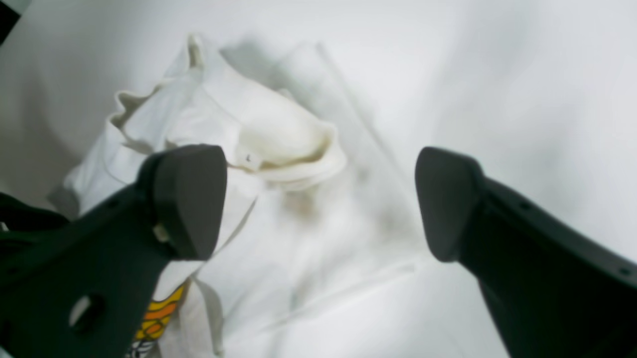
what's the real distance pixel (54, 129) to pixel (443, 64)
41 centimeters
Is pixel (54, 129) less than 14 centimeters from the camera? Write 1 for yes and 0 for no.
0
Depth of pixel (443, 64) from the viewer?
22 centimeters
